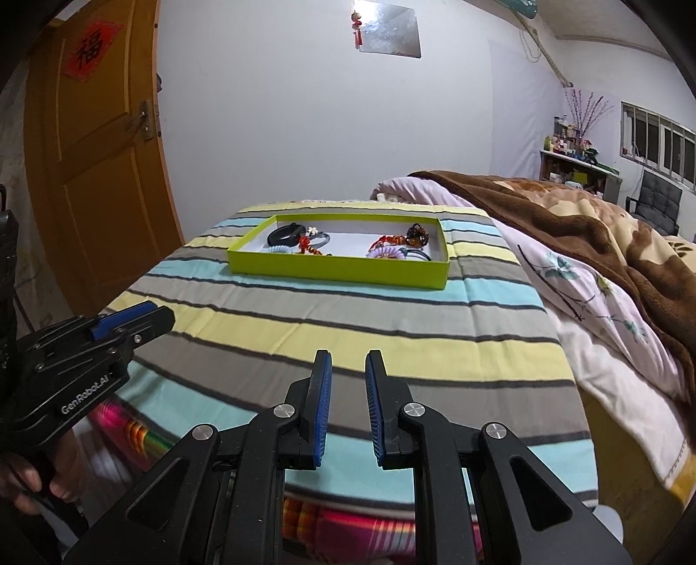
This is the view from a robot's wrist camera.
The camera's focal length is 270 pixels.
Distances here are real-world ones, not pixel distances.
[INFO] point (325, 144) → point (373, 204) length: 3 ft
[INFO] point (463, 276) depth value: 1 ft
[INFO] point (373, 204) distance from viewpoint: 2 ft
